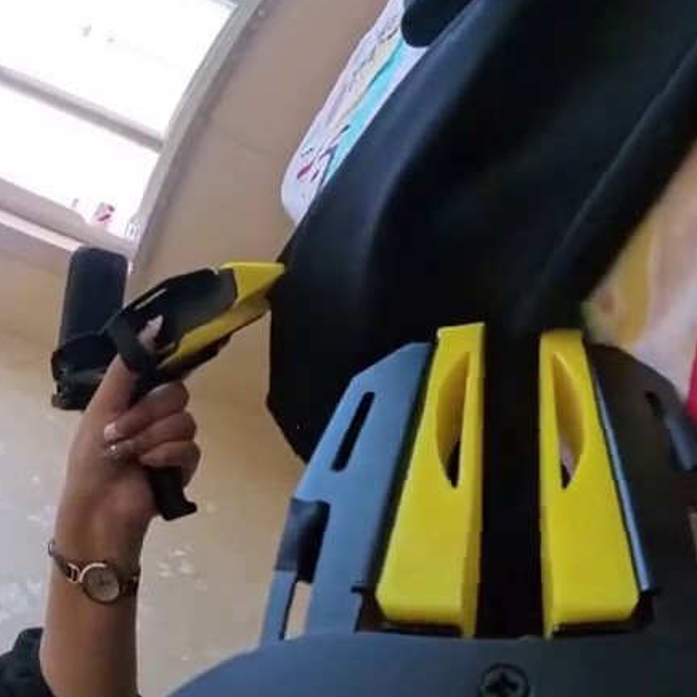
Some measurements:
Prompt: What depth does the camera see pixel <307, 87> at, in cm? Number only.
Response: 115.4

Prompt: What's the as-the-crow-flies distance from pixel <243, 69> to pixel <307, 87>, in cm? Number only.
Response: 18.8

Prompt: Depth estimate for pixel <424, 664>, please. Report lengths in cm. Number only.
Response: 4.7

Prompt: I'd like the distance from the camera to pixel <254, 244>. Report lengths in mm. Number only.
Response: 1333

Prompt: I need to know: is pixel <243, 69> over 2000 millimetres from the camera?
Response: nope

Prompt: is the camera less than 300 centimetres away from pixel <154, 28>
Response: yep

